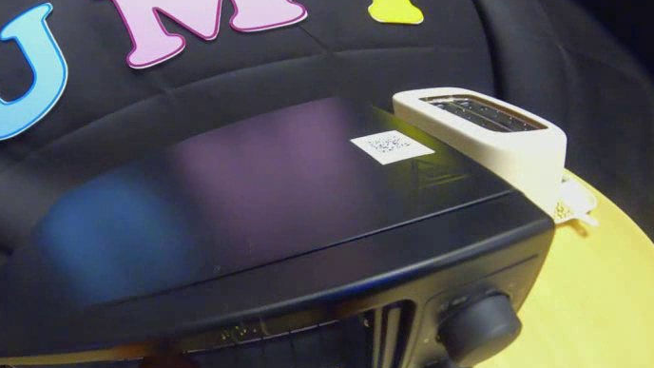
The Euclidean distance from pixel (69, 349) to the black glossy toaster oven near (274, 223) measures 0.094 m.
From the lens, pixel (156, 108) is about 0.507 m away.
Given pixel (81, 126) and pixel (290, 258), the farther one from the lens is pixel (81, 126).
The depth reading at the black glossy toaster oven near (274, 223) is 0.111 m.
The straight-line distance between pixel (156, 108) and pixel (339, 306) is 0.568 m.
